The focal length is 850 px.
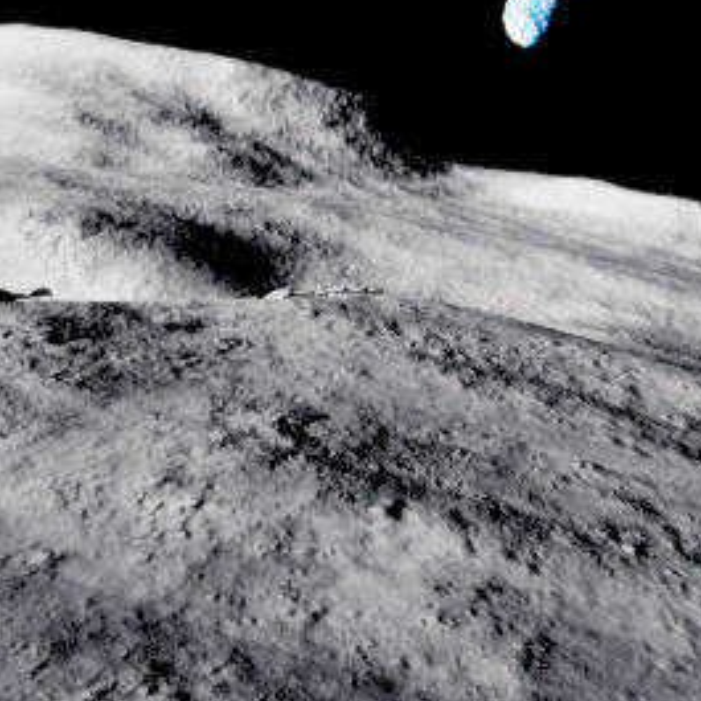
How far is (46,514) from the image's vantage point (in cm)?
1787

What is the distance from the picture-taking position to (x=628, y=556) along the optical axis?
18.4m

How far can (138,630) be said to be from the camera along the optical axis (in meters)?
13.7

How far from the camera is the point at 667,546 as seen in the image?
19338mm

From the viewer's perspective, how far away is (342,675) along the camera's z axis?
12.6 metres

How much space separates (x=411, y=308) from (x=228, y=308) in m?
14.2

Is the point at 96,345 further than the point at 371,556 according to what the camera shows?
Yes

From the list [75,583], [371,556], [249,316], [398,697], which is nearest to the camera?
[398,697]

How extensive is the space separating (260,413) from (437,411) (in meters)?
6.92

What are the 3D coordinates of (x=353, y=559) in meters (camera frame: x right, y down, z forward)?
(0.23, 3.97, 16.95)

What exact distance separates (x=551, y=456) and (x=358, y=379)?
10106 mm

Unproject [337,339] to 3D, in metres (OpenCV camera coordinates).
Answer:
(-0.28, -0.53, 42.47)

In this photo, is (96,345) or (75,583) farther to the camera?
(96,345)

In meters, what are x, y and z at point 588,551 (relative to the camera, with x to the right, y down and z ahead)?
(5.34, 4.49, 18.47)

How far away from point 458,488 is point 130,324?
70.0 feet

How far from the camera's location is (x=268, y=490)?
20.4 metres

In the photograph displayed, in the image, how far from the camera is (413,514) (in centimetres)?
1982

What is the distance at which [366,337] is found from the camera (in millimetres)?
44241

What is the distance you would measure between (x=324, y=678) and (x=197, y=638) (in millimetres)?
2193

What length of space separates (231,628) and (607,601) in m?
6.82

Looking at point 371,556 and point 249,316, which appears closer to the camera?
point 371,556

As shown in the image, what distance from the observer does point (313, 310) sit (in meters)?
49.9

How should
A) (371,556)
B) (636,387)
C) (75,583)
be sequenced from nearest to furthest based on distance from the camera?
(75,583)
(371,556)
(636,387)
